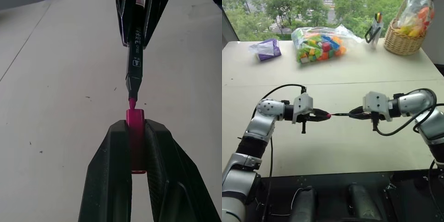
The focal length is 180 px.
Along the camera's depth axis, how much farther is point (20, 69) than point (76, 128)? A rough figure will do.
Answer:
About 12 cm further away.
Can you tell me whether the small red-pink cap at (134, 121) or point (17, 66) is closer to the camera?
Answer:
The small red-pink cap at (134, 121) is closer to the camera.
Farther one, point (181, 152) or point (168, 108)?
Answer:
Looks like point (168, 108).
